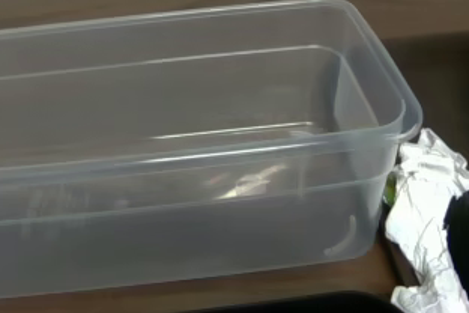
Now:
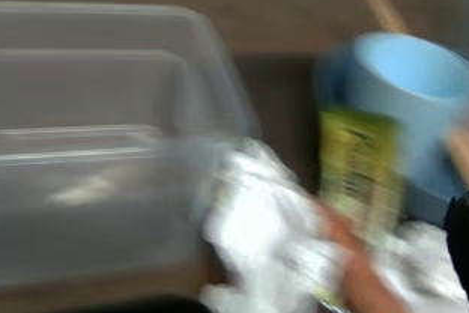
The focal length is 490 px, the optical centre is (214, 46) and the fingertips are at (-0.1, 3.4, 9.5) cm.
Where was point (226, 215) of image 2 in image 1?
[405, 211]
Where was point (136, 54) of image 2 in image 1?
[285, 50]
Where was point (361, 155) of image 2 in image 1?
out of view
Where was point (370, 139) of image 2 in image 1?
out of view
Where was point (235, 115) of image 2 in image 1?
[400, 104]
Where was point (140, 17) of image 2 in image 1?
[287, 11]
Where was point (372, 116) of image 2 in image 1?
out of view
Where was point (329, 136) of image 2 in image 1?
out of view
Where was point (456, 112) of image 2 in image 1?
out of view
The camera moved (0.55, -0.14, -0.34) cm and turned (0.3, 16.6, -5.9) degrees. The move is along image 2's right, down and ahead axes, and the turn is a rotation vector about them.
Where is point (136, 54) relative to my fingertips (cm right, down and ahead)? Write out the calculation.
In image 1: (285, 50)
Lens distortion: small
Without the rotation = (285, 50) rotated by (-0.3, -16.6, 5.9) degrees = (141, 53)
Shift in x = 141 - 136 = 5 px, too small to triangulate
Depth by eye ≈ 32.7 cm
Right of the camera = (x - centre x) · depth / focal length = (136 - 214) · 32.7 / 490 = -5.2 cm
Down from the camera = (y - centre y) · depth / focal length = (54 - 46) · 32.7 / 490 = 0.5 cm
Offset = (right, down, depth) - fingertips = (-5.2, 0.5, 32.7) - (-0.1, 3.4, 9.5) = (-5.1, -2.9, 23.2) cm
Between the fingers? no
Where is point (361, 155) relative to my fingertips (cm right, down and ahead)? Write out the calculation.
In image 1: out of view, so can't triangulate
Depth by eye ≈ 28.9 cm
Right of the camera = (x - centre x) · depth / focal length = (361 - 214) · 28.9 / 490 = 8.7 cm
Down from the camera = (y - centre y) · depth / focal length = (155 - 46) · 28.9 / 490 = 6.4 cm
Offset = (right, down, depth) - fingertips = (8.7, 6.4, 28.9) - (-0.1, 3.4, 9.5) = (8.8, 3.0, 19.4) cm
Between the fingers? no
